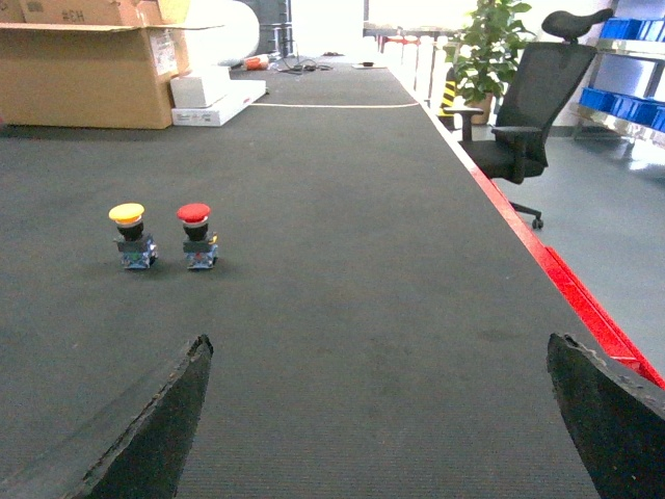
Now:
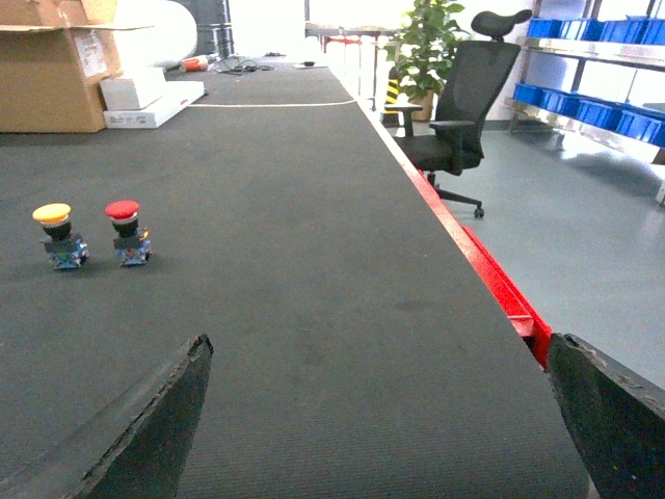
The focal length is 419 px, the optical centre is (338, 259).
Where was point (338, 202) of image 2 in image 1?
[407, 212]
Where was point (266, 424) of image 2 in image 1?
[343, 462]
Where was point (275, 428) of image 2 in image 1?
[354, 468]
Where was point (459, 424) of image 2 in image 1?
[563, 485]
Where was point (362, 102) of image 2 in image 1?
[423, 105]
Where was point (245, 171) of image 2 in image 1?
[309, 174]
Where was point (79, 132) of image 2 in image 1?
[148, 128]
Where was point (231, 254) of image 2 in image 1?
[298, 263]
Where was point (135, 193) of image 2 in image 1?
[202, 193]
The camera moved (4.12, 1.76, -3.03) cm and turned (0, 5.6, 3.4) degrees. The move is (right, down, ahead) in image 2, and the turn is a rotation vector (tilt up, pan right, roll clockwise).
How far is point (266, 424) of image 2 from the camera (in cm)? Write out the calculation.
Match in image 1: (343, 462)
Lens distortion: small
With the camera's turn undone = (343, 462) rotated by (0, -5.6, -3.4) degrees = (314, 463)
Disparity in x = 314 - 266 = 48 px
Pixels from centre = 314 - 338 = -24 px
Depth = (focal length × move right - pixels from centre × move ahead) / disparity = (419 × 4.12 - (-24) × (-3.03)) / 48 = (1726.28 - 72.72) / 48 = 1653.56 / 48 = 34.4 cm
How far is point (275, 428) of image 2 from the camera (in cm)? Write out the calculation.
Match in image 1: (354, 468)
Lens distortion: small
With the camera's turn undone = (354, 468) rotated by (0, -5.6, -3.4) degrees = (325, 468)
Disparity in x = 325 - 275 = 50 px
Pixels from centre = 325 - 338 = -13 px
Depth = (focal length × move right - pixels from centre × move ahead) / disparity = (419 × 4.12 - (-13) × (-3.03)) / 50 = (1726.28 - 39.39) / 50 = 1686.89 / 50 = 33.7 cm
